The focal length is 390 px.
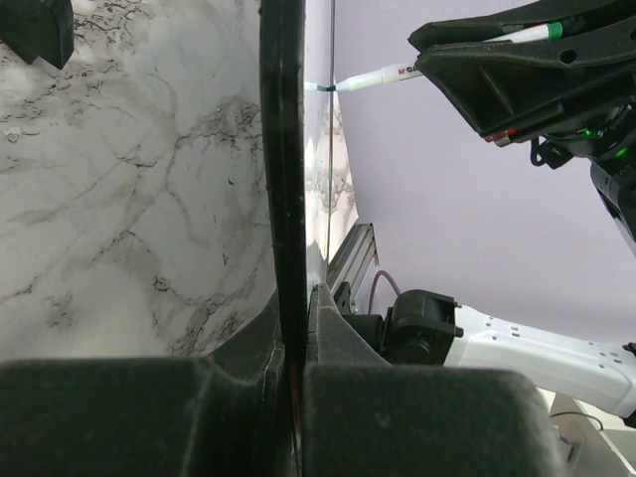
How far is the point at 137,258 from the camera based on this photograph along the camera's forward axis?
0.210 meters

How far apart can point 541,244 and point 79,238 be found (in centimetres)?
70.1

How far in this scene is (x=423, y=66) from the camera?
0.695 ft

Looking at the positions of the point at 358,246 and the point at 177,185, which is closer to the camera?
the point at 177,185

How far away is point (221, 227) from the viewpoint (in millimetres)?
288

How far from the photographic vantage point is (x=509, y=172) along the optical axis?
639mm

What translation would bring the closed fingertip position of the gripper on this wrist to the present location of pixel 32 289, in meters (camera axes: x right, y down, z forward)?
(-0.110, 0.000, 0.007)

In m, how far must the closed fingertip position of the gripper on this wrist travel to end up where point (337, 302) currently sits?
0.373

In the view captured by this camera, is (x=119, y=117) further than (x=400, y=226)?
No

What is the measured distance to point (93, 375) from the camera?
3.3 cm

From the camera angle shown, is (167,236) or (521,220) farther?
(521,220)

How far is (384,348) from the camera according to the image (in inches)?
17.29

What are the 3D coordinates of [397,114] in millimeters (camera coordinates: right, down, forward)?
(130, -215, 650)

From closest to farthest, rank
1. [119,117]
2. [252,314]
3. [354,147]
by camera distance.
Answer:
[119,117] → [252,314] → [354,147]

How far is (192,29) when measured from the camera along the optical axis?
10.52 inches

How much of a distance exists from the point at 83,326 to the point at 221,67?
0.216 metres

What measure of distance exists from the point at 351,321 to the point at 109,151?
0.337 m

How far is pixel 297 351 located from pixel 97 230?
14.6cm

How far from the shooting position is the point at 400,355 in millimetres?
426

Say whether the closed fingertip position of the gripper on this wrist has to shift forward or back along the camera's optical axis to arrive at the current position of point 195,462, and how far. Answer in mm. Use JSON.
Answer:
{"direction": "back", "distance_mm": 112}

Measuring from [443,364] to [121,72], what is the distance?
0.387m

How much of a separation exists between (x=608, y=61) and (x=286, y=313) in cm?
22.9

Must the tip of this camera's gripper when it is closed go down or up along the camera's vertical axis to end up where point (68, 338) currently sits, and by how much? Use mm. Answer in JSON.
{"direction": "down", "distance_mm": 23}

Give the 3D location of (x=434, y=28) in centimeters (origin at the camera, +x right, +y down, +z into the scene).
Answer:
(6.2, -11.8, 21.1)

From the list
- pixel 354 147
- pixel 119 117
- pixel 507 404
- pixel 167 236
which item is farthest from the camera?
pixel 354 147

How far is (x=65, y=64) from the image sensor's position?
0.522 feet

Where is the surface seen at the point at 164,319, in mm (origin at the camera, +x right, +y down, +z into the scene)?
(-91, 44, 225)
